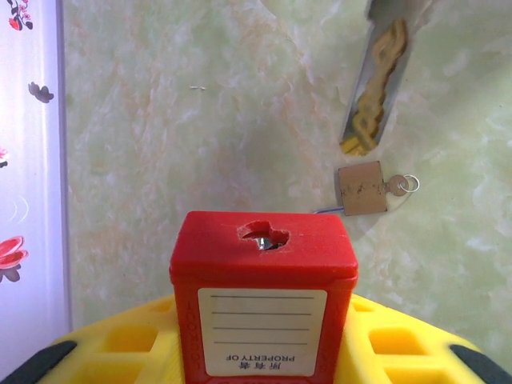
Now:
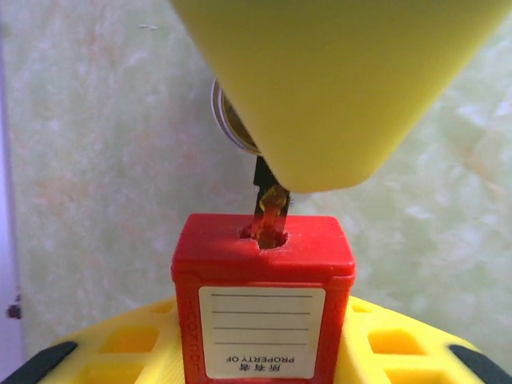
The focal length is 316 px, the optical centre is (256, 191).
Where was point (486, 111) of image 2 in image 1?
out of view
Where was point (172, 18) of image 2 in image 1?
[220, 79]
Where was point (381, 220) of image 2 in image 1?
[440, 254]
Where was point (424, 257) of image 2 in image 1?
[492, 290]
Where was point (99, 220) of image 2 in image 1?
[153, 267]
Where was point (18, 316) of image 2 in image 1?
hidden
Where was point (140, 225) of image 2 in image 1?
hidden
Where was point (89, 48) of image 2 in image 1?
[144, 110]
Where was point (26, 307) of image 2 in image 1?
hidden
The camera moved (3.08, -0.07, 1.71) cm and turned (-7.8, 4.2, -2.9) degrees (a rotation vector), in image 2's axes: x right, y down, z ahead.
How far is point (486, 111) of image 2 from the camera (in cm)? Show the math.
Match in image 1: out of view, so can't triangulate
Depth ≈ 24.0 cm
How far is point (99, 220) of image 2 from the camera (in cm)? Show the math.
Match in image 1: (153, 267)
Lens distortion: small
With the camera's turn undone = (153, 267) rotated by (7.8, -4.2, 2.9) degrees = (127, 218)
Parallax in x = 127 − 99 = 28 px
Pixels from centre = 127 − 256 = -129 px
Depth = (focal length × move right − pixels from centre × move ahead) ÷ parallax = (316 × 3.08 − (-129) × 1.71) ÷ 28 = (973.28 − (-220.59)) ÷ 28 = 1193.87 ÷ 28 = 42.6 cm
